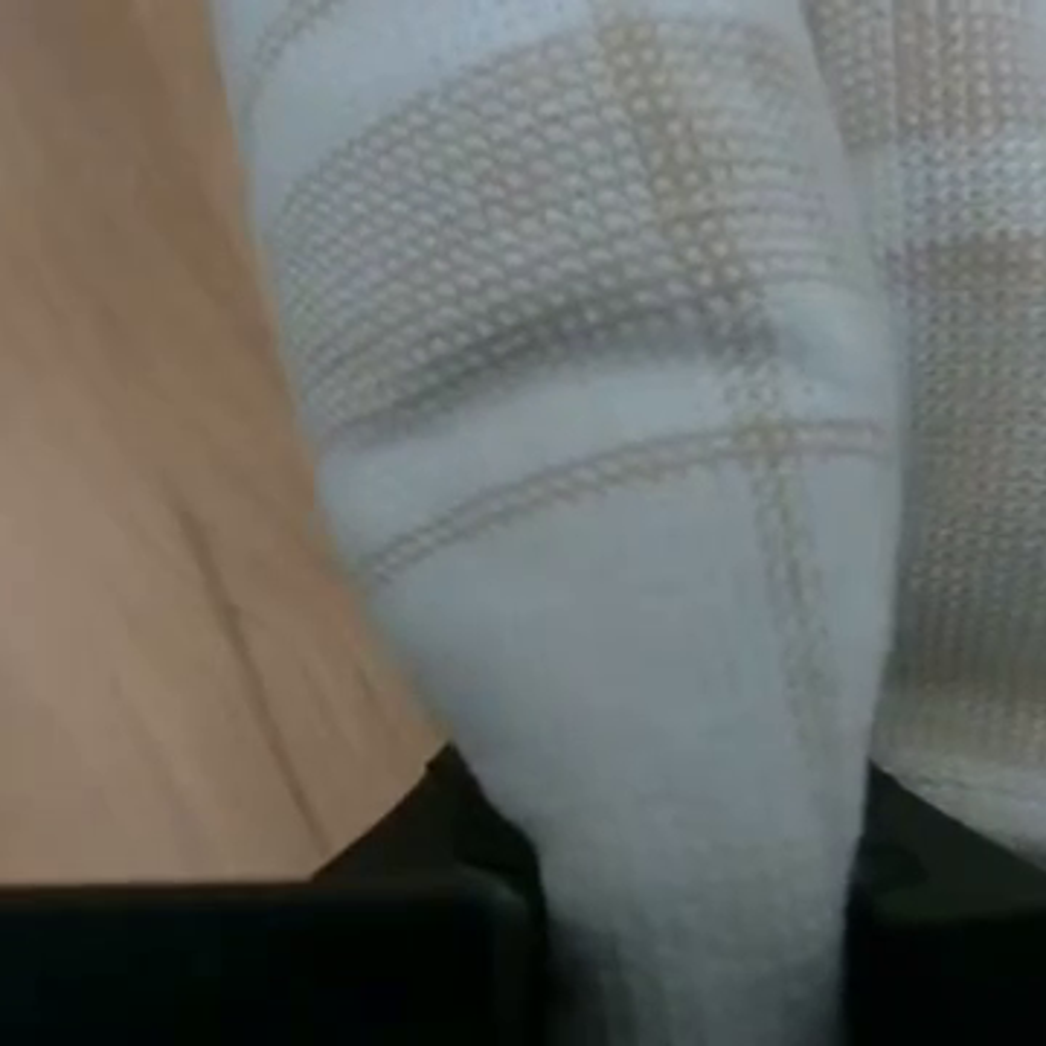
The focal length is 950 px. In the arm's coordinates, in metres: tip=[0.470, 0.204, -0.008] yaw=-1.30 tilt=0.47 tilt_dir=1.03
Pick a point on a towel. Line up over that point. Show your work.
Towel: pixel (692, 727)
Going straight down, the gripper lands at: (638, 688)
Error right in the picture ≈ 0.014 m
Error up in the picture ≈ 0.005 m, ignoring height (the point only appears below the landing spot because of the viewpoint)
Picture right, in the arm's axes = (cos(yaw), sin(yaw)) = (cos(-1.30), sin(-1.30)) = (0.267, -0.964)
Picture up, in the arm's axes = (-sin(yaw), cos(yaw)) = (0.964, 0.267)
Move = error right * picture right + error up * picture up = 0.014 * (0.267, -0.964) + 0.005 * (0.964, 0.267) = (0.009, -0.012) m
New position = tip + move = (0.470, 0.204) + (0.009, -0.012) = (0.479, 0.192) m
Length of the move = sqrt(0.009^2 + (-0.012)^2) = 0.015 m
Already lined up (within 0.02 m)? 0.015 < 0.02, so yes
